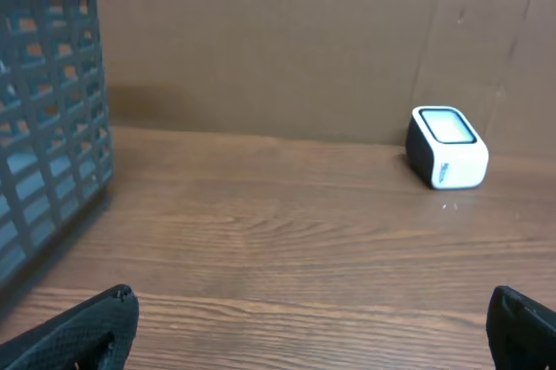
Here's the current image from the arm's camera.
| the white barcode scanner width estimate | 11.7 centimetres |
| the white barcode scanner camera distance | 47.0 centimetres |
